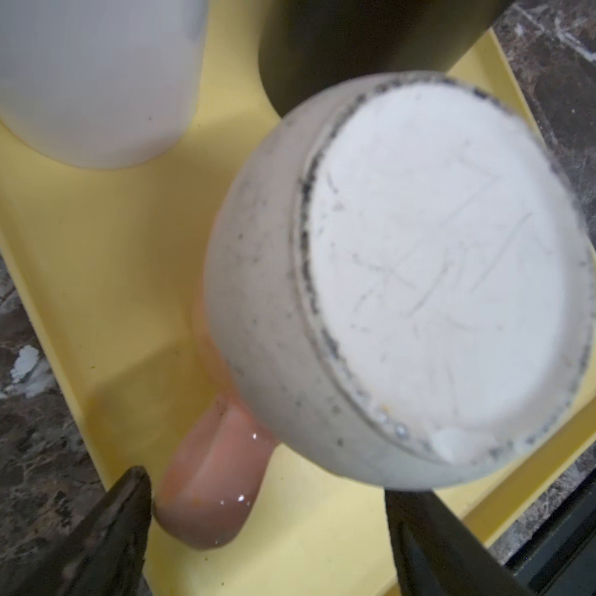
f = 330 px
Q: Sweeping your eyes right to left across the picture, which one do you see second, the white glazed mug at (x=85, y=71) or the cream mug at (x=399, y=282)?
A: the white glazed mug
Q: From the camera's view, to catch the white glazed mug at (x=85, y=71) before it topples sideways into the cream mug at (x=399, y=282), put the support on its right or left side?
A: right
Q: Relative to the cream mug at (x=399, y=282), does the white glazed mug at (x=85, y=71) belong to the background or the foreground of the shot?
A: the background
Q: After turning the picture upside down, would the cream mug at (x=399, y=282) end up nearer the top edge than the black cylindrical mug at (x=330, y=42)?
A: yes
